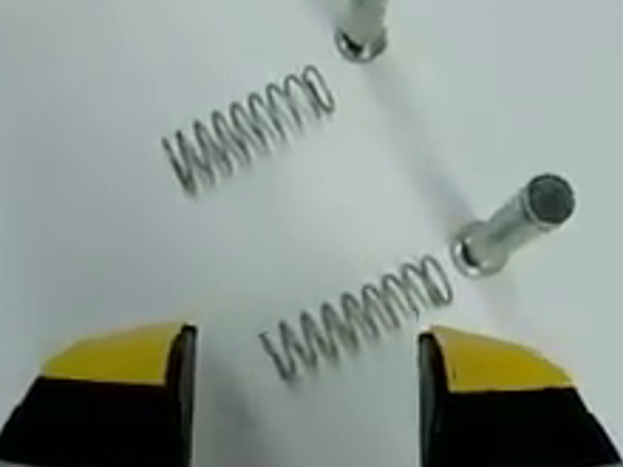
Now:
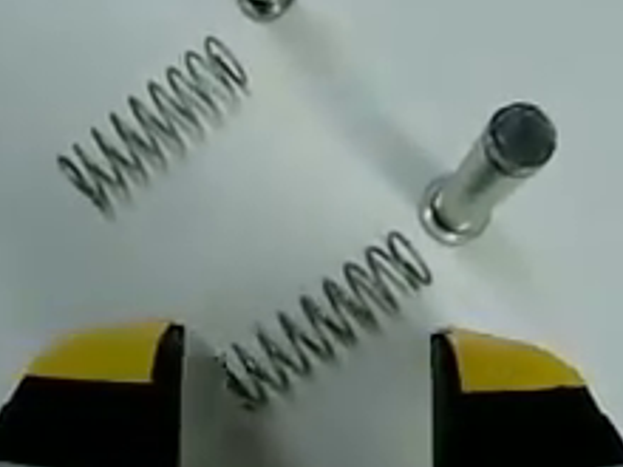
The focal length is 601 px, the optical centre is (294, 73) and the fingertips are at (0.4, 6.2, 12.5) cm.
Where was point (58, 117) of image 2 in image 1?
[160, 105]
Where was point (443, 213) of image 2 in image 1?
[470, 250]
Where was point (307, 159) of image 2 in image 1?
[370, 184]
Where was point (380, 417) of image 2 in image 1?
[382, 413]
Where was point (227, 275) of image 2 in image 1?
[288, 267]
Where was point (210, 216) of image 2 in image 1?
[282, 215]
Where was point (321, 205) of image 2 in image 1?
[375, 222]
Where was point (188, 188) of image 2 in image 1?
[267, 188]
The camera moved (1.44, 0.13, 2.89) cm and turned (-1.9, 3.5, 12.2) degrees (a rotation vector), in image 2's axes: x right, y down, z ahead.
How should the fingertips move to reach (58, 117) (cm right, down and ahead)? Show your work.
Same point in image 1: (160, 105)
Lens distortion: too large to triangulate
Depth by eye ~ 15.8 cm
Right of the camera ~ -6.6 cm
Down from the camera ~ 1.2 cm
From the fingertips = (right, down, depth) - fingertips = (-6.6, 1.2, 15.8) - (0.4, 6.2, 12.5) = (-7.0, -5.0, 3.3) cm
Between the fingers? no
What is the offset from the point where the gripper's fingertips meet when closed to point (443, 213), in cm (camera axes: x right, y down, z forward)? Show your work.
Same point in image 1: (470, 250)
Lens distortion: too large to triangulate
Depth by eye ~ 13.3 cm
Right of the camera = (x - centre x) * depth / focal length = (443 - 294) * 13.3 / 601 = 3.3 cm
Down from the camera = (y - centre y) * depth / focal length = (213 - 73) * 13.3 / 601 = 3.1 cm
From the fingertips = (right, down, depth) - fingertips = (3.3, 3.1, 13.3) - (0.4, 6.2, 12.5) = (2.9, -3.1, 0.8) cm
Between the fingers? no
